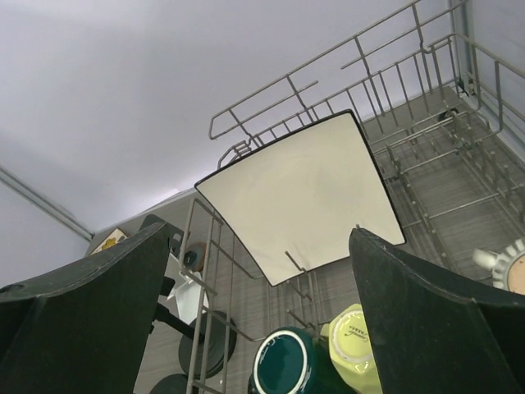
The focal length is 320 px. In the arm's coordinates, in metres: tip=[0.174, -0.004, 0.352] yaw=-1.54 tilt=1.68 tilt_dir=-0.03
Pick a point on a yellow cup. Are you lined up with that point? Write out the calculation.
Yellow cup: at (354, 349)
Where the gripper would land if lowered straight down: below the picture
Error right in the picture: about -0.014 m
Error up in the picture: about 0.018 m
Picture right, in the arm's axes = (cos(yaw), sin(yaw)) = (cos(-1.54), sin(-1.54)) = (0.031, -1.000)
Picture up, in the arm's axes = (-sin(yaw), cos(yaw)) = (1.000, 0.031)
Move = error right * picture right + error up * picture up = -0.014 * (0.031, -1.000) + 0.018 * (1.000, 0.031) = (0.018, 0.015) m
Goal = tip + move = (0.174, -0.004) + (0.018, 0.015) = (0.192, 0.011) m
Distance to move = sqrt(0.018^2 + 0.015^2) = 0.023 m
Lined up (within 0.02 m)? 0.023 >= 0.02, so no
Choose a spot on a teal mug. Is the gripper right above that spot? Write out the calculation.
Teal mug: at (283, 365)
Where the gripper would land if lowered straight down: below the picture
Error right in the picture: about -0.099 m
Error up in the picture: about 0.027 m
Picture right, in the arm's axes = (cos(yaw), sin(yaw)) = (cos(-1.54), sin(-1.54)) = (0.031, -1.000)
Picture up, in the arm's axes = (-sin(yaw), cos(yaw)) = (1.000, 0.031)
Move = error right * picture right + error up * picture up = -0.099 * (0.031, -1.000) + 0.027 * (1.000, 0.031) = (0.024, 0.100) m
Goal = tip + move = (0.174, -0.004) + (0.024, 0.100) = (0.198, 0.096) m
Distance to move = sqrt(0.024^2 + 0.100^2) = 0.103 m
Lined up (within 0.02 m)? 0.103 >= 0.02, so no
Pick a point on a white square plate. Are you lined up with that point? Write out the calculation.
White square plate: at (299, 193)
Where the gripper would land if lowered straight down: below the picture
Error right in the picture: about -0.041 m
Error up in the picture: about 0.211 m
Picture right, in the arm's axes = (cos(yaw), sin(yaw)) = (cos(-1.54), sin(-1.54)) = (0.031, -1.000)
Picture up, in the arm's axes = (-sin(yaw), cos(yaw)) = (1.000, 0.031)
Move = error right * picture right + error up * picture up = -0.041 * (0.031, -1.000) + 0.211 * (1.000, 0.031) = (0.210, 0.048) m
Goal = tip + move = (0.174, -0.004) + (0.210, 0.048) = (0.384, 0.044) m
Distance to move = sqrt(0.210^2 + 0.048^2) = 0.215 m
Lined up (within 0.02 m)? 0.215 >= 0.02, so no
